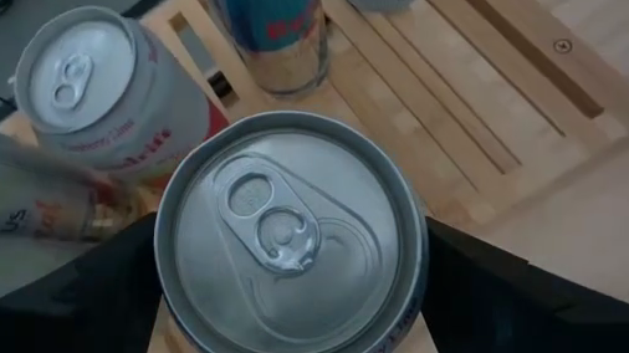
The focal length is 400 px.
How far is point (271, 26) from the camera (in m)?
0.18
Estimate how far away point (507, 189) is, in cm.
21.6
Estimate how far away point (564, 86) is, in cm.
22.1
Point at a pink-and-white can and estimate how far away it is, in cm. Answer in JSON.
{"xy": [117, 106], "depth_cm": 14.8}
